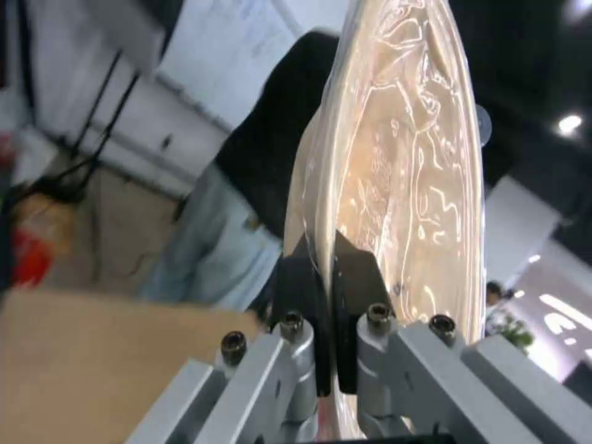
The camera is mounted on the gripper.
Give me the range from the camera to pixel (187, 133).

263 cm

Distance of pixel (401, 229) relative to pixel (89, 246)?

206 cm

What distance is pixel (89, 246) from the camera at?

177 cm

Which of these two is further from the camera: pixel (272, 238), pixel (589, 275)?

Pixel (589, 275)

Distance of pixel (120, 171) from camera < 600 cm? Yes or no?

Yes

